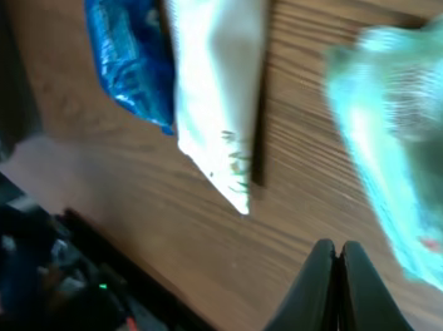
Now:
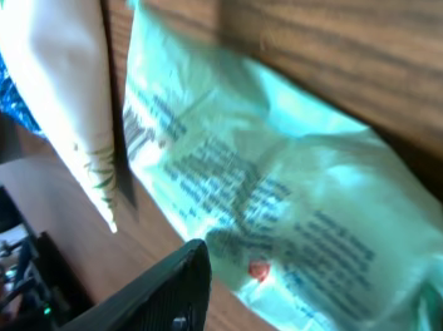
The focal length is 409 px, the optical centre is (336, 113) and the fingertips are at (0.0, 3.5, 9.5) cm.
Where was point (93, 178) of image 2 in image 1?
[239, 165]
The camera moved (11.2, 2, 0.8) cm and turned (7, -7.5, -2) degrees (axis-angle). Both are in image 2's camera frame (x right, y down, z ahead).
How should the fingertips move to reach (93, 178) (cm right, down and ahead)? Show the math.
Match in image 1: (239, 165)
Lens distortion: small
With the camera's turn undone = (239, 165) rotated by (-7, 7.5, 2) degrees = (290, 213)
Disparity in x = 290 − 93 = 197 px
Pixels from centre = 290 − 336 = -46 px
Depth = (focal length × move right − pixels from centre × move ahead) / disparity = (409 × 11.2 − (-46) × 0.8) / 197 = (4580.8 − (-36.8)) / 197 = 4617.6 / 197 = 23.4 cm
Right of the camera ≈ -14.0 cm
Down from the camera ≈ 3.8 cm
From the fingertips = (right, down, depth) − fingertips = (-14.0, 3.8, 23.4) − (0.0, 3.5, 9.5) = (-14.0, 0.3, 13.9) cm
Between the fingers? no
